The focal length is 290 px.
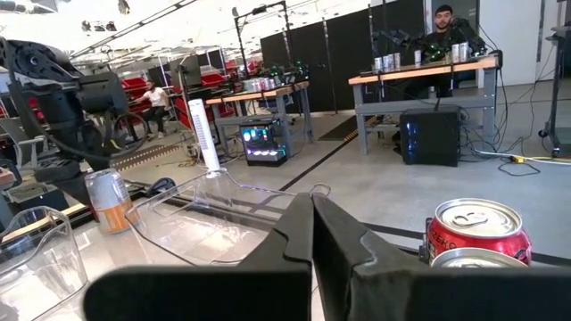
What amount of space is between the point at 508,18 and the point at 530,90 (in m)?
1.07

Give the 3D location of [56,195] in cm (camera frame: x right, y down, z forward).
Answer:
(-157.3, 25.0, 197.1)

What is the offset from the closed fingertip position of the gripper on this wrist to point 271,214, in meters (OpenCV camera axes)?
(-0.034, 0.082, 0.418)

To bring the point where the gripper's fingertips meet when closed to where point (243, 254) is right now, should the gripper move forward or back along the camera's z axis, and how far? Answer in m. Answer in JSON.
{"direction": "forward", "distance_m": 0.330}

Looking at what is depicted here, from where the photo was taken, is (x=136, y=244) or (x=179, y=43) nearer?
(x=136, y=244)

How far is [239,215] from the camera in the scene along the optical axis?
54.2cm

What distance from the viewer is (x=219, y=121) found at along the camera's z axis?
3.53 m

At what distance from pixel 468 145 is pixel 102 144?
127.77 inches

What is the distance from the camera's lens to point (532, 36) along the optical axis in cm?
398.8

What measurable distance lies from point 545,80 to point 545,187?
315.9cm

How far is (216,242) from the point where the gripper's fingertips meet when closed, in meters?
0.42

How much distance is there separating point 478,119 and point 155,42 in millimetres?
4616

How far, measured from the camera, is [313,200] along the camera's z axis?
98mm

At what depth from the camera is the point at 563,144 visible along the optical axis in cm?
236.6

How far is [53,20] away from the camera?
12.812ft

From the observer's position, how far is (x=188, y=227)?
55.7 centimetres

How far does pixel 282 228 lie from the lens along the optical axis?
0.249 ft

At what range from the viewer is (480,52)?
227.3cm

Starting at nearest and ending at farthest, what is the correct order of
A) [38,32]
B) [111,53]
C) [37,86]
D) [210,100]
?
[37,86], [210,100], [38,32], [111,53]

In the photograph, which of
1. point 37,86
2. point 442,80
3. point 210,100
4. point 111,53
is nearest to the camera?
point 37,86

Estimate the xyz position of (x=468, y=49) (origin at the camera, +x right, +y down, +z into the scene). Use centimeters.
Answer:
(141.5, -84.5, 218.7)

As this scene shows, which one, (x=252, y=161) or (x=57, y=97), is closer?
(x=57, y=97)

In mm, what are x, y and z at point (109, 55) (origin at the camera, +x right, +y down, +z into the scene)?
(-2842, -1689, 4639)

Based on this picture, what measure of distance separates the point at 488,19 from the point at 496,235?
17.223 feet

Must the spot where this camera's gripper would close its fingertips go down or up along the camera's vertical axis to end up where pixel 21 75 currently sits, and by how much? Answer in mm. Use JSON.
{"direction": "up", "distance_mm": 157}

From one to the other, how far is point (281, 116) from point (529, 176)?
2.23 m

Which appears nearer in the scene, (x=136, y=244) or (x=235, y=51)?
(x=136, y=244)
